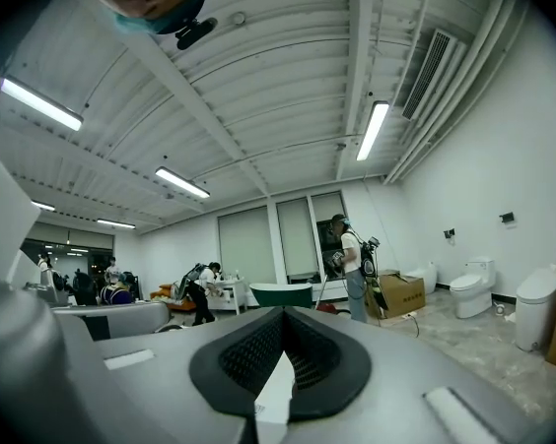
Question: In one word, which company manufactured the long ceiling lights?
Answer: Unknown

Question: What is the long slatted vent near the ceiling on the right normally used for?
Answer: Letting air flow through

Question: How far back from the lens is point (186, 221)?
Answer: 4.13 metres.

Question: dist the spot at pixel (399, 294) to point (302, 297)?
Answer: 1.61 metres.

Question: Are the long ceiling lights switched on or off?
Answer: The long ceiling lights are switched on.

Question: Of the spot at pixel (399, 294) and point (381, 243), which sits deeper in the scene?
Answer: Point (381, 243).

